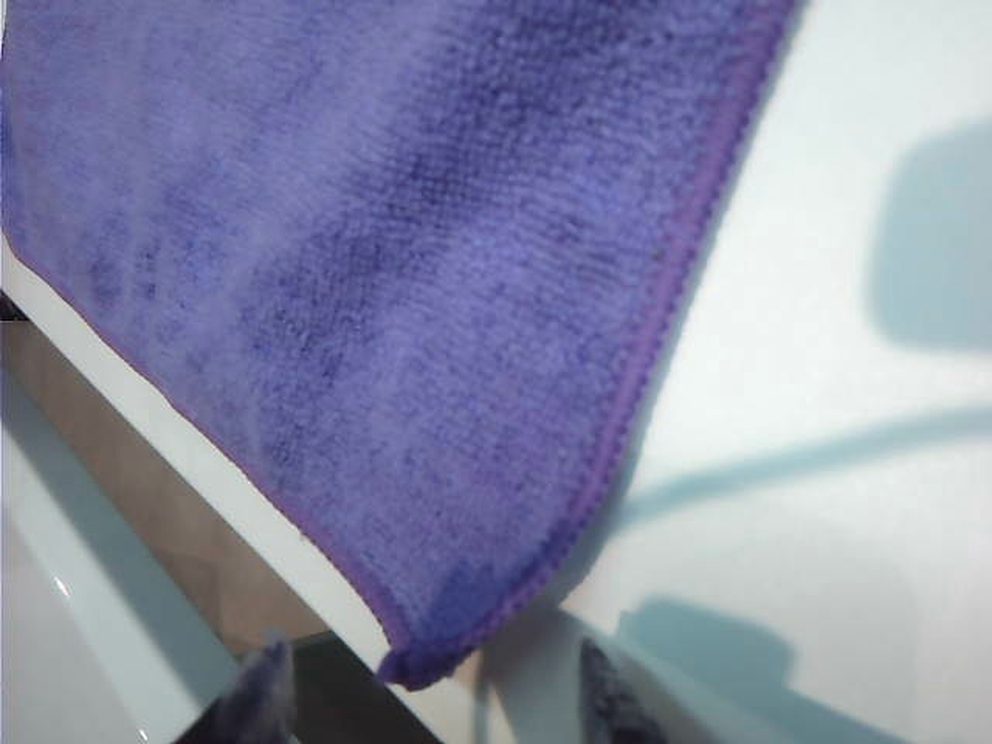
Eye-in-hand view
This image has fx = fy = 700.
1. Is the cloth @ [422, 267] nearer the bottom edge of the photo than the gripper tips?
No.
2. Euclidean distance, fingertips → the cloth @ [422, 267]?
60 millimeters.
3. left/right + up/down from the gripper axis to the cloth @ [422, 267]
6 millimeters left and 34 millimeters up.
